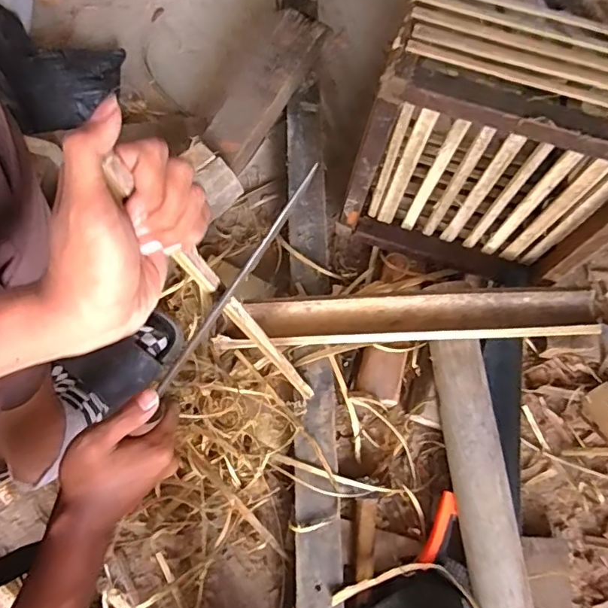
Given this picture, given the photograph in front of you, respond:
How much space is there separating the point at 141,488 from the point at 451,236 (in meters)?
0.52

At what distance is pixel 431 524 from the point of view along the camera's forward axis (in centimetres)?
69.6

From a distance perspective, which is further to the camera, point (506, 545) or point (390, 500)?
point (390, 500)

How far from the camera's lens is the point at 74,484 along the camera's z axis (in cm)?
40.3

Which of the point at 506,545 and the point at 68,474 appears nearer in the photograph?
the point at 68,474

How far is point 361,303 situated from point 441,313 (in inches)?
4.11

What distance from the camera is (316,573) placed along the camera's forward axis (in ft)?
2.07

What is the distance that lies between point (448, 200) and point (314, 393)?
298 millimetres

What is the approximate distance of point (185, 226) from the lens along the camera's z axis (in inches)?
11.79

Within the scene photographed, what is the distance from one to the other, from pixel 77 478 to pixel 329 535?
0.35m

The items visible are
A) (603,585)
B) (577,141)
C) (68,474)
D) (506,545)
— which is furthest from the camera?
(603,585)

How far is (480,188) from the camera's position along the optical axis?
629 mm

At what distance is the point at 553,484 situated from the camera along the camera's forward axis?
739 millimetres

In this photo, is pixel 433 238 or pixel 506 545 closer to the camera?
pixel 506 545

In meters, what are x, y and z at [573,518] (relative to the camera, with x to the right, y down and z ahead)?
(0.356, 0.285, 0.726)

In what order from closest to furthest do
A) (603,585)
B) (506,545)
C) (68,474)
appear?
(68,474) → (506,545) → (603,585)

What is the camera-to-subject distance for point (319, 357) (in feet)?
2.28

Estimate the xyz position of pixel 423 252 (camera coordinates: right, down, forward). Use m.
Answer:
(0.166, -0.073, 0.755)

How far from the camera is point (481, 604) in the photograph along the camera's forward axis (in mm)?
626

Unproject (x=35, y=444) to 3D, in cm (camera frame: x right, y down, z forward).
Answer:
(-30.3, 15.8, 57.3)

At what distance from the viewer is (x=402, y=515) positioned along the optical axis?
701mm

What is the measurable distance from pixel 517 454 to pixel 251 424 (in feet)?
1.18

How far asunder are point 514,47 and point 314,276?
13.87 inches
